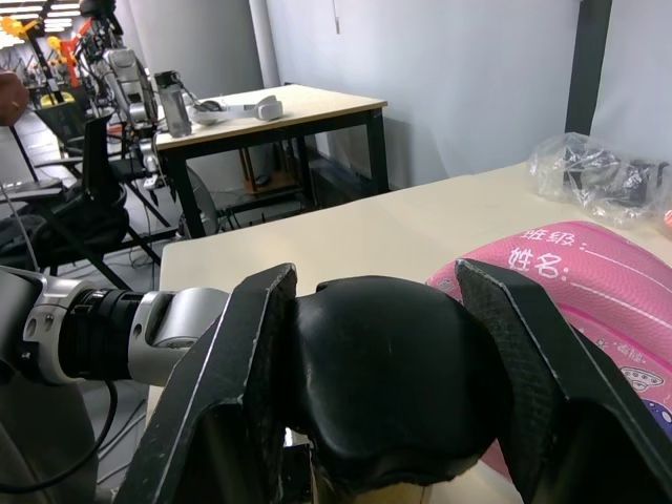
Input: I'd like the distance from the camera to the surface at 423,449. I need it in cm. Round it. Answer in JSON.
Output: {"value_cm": 6}
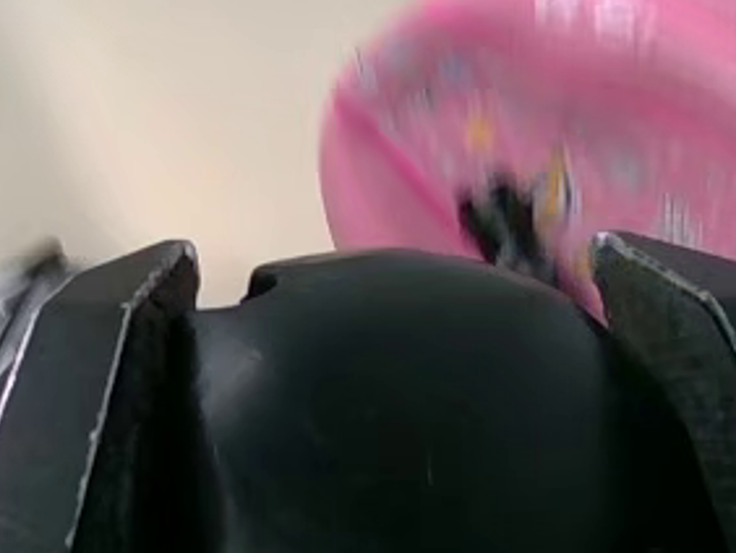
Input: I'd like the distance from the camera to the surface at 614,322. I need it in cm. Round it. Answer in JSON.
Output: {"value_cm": 9}
